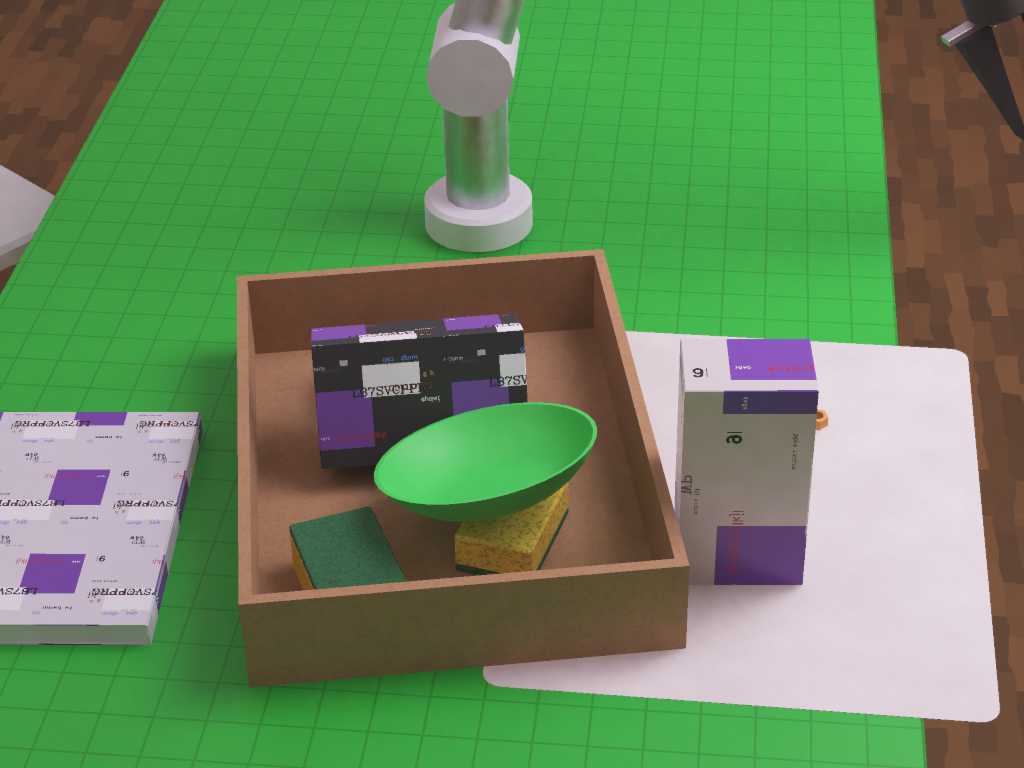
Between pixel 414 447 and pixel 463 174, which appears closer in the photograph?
pixel 414 447

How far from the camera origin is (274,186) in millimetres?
1962

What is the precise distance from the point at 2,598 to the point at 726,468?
20.24 inches

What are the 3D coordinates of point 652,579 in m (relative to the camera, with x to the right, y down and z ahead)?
(0.094, 0.131, 1.403)

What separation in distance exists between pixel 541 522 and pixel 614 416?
0.18 m

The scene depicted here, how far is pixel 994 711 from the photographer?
138.9cm

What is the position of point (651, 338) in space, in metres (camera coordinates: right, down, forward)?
(0.116, -0.038, 1.748)

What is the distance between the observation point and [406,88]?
2116mm

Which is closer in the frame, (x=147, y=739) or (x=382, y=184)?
(x=147, y=739)

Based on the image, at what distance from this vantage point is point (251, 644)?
1.40 meters

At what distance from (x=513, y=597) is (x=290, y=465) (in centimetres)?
28.5

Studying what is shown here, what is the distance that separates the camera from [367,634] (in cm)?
140.3

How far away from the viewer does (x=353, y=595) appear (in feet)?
4.53

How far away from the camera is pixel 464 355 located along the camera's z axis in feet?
5.12

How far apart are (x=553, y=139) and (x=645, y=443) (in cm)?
59.0

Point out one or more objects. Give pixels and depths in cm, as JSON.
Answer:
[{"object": "bowl", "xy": [487, 461], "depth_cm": 155.1}]

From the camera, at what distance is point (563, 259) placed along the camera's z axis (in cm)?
171.3

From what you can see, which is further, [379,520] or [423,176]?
[423,176]
